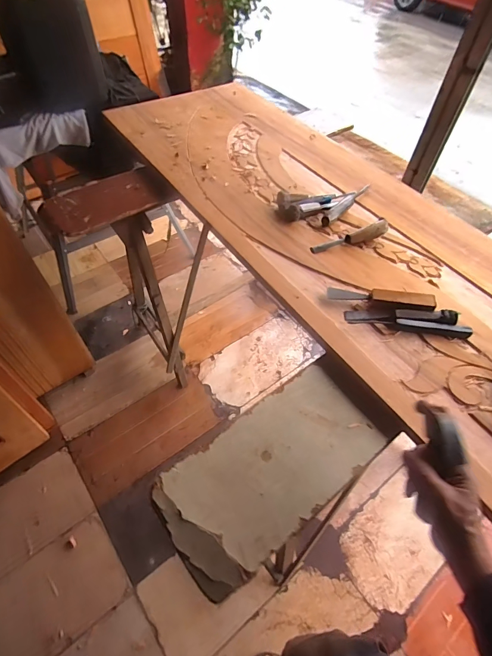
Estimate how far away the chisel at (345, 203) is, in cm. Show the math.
Endpoints: (321, 223), (369, 187)
Actual span ≈ 16.6 cm
Span in pixels = √((369 − 321)² + (223 − 187)²) = 60 px
Focal length ≈ 350 px
Distance from the camera = focal length × actual span / span in pixels = 350 × 16.6 / 60 = 96.8 cm
